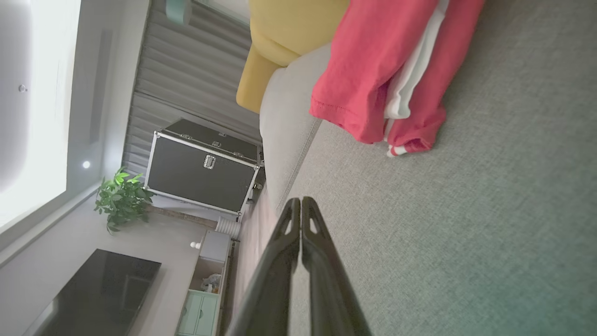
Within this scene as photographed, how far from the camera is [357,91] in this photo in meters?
0.215

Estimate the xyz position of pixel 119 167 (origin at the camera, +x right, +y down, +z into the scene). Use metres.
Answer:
(-2.840, -0.303, 3.568)

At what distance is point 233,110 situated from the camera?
3.493m

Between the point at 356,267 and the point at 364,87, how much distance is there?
0.151 m

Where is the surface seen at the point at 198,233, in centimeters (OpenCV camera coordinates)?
(-151.0, 71.2, 346.2)

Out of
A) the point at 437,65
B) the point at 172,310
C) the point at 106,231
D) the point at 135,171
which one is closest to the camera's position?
the point at 437,65

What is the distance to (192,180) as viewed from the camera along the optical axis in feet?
8.823

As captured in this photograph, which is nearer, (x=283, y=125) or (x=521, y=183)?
(x=521, y=183)

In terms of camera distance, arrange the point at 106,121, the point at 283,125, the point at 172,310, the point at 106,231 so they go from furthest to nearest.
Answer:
the point at 106,121
the point at 106,231
the point at 172,310
the point at 283,125

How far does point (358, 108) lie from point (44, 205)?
384.1 cm

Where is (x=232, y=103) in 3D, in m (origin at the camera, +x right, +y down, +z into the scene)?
(-0.992, -1.245, 3.452)

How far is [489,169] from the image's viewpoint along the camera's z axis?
12.2 cm

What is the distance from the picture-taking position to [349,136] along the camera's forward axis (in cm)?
27.0

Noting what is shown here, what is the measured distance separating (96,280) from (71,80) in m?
2.149

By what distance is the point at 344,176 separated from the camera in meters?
0.247

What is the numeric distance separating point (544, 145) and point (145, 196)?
12.108 ft

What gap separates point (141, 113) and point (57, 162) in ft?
3.941

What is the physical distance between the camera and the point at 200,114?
345.2 cm

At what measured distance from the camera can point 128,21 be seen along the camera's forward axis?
2.818 meters

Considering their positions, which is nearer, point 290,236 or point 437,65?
point 290,236

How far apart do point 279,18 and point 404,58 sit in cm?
88.6

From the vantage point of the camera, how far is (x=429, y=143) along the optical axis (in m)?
0.152

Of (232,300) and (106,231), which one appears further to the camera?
(106,231)
